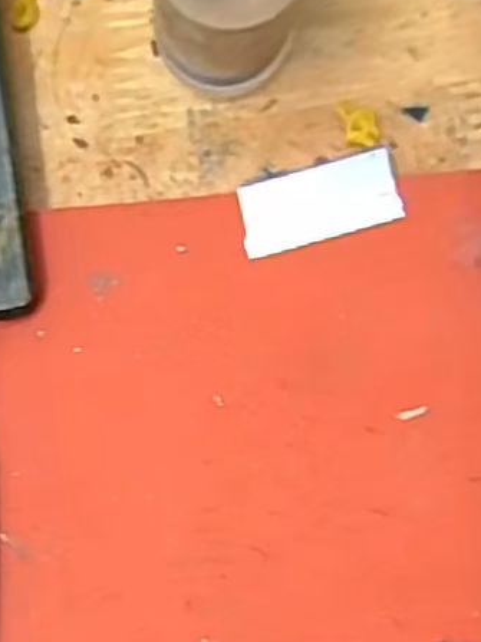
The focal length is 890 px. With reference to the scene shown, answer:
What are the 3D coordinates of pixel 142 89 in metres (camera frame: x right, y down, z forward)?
(-0.026, -0.060, 0.252)

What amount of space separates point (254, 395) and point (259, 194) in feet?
0.168

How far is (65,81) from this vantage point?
0.251 m

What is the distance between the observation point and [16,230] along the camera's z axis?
23.0 cm

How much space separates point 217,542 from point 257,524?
0.037 ft

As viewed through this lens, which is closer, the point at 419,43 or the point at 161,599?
the point at 161,599

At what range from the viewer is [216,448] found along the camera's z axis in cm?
23.0

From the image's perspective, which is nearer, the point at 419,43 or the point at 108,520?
the point at 108,520

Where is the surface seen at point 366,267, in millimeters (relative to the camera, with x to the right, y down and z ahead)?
(32, -12, 238)

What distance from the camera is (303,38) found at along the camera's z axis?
0.834 feet

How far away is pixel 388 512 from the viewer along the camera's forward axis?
0.228 metres

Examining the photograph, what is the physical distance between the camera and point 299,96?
252 millimetres

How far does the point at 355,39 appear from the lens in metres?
0.255

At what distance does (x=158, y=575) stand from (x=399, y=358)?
0.272 feet

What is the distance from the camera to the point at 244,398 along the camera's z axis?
233mm

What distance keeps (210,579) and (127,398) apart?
0.052 m

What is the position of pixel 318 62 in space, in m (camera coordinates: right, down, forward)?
(0.019, -0.066, 0.254)

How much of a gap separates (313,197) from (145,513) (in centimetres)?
9.1

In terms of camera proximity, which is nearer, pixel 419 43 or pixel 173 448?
pixel 173 448

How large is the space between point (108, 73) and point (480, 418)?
0.133m

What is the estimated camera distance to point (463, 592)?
0.735ft
